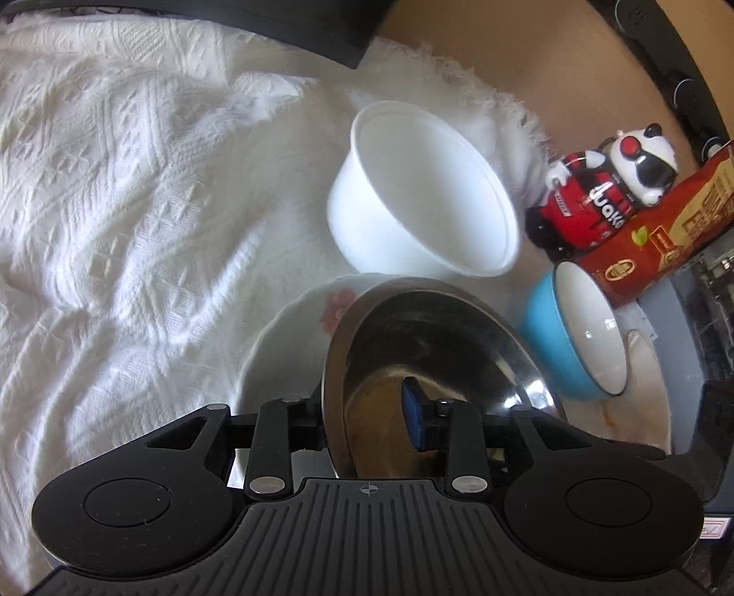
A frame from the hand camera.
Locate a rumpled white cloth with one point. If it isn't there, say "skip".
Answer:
<129, 206>
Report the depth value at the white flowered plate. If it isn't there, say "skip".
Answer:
about 0.156 m
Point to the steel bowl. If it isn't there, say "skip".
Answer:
<441, 349>
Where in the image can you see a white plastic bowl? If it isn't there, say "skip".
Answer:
<422, 193>
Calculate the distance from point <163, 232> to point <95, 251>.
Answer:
about 0.042 m
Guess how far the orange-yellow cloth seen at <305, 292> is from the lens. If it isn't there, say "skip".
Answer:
skip
